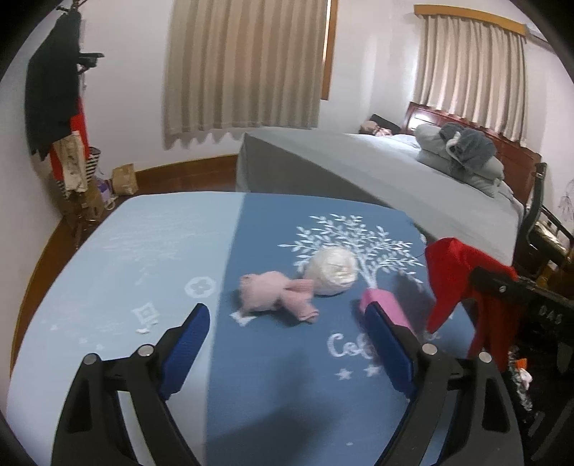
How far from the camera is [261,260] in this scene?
267 millimetres

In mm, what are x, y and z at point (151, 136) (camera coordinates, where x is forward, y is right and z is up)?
(1463, -1164, 931)

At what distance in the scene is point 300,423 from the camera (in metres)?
0.12

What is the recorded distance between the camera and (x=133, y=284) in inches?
8.20

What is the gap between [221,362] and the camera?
0.16 metres

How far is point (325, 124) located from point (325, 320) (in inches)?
101.16

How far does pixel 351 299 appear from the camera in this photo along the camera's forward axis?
227 millimetres

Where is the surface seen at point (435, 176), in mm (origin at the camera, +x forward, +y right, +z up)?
(1009, 856, 393)

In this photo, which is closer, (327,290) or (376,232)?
(327,290)

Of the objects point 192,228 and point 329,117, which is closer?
point 192,228

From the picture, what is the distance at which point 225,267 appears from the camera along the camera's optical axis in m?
0.25

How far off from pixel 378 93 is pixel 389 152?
1.85 m

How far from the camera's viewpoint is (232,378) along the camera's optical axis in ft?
0.49

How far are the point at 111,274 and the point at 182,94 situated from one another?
1.82m

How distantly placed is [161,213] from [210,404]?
0.31m

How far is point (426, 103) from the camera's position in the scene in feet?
5.93

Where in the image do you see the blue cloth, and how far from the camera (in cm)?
[280,394], 14.1 cm

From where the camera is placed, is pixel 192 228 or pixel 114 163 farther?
pixel 114 163
